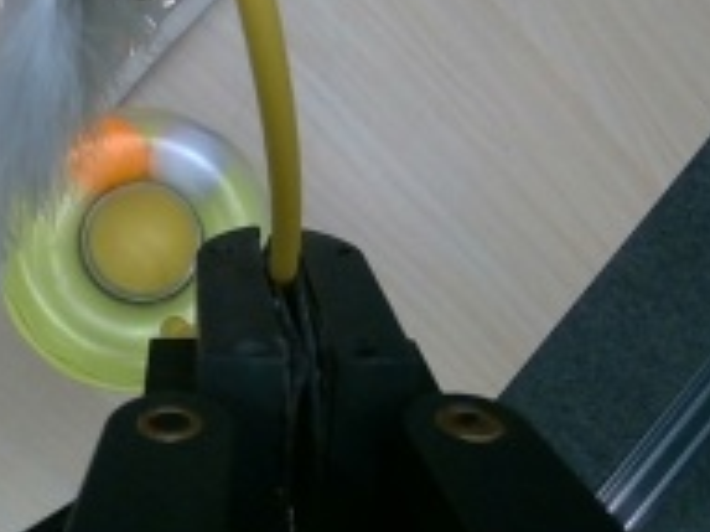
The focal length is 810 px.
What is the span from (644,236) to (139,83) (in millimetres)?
1096

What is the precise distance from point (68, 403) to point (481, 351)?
22.1 cm

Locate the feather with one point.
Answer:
(39,79)

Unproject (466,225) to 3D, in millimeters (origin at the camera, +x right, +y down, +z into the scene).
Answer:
(57, -22, 452)

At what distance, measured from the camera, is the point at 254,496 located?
0.083m

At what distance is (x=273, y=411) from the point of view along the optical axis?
82 millimetres

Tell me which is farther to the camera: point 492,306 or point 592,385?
point 592,385

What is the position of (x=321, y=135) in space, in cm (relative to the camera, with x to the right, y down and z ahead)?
(-1.8, -6.7, 41.6)

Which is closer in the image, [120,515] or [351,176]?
[120,515]

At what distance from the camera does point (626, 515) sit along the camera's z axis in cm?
136.9

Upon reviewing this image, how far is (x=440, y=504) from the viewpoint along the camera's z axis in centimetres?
6.5

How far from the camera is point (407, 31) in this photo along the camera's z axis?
433mm

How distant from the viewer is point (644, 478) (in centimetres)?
137.3

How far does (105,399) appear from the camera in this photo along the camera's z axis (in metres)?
0.376

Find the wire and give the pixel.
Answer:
[262, 39]

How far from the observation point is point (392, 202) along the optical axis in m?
0.433

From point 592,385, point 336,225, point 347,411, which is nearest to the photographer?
point 347,411

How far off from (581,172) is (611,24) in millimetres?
85

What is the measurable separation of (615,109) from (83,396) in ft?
1.083
